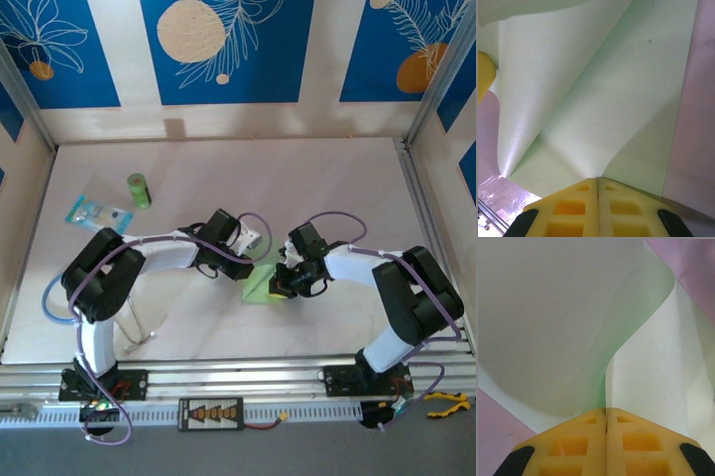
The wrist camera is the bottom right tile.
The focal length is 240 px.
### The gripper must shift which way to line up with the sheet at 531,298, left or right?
Left.

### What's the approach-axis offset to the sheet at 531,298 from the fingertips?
~0.023 m.

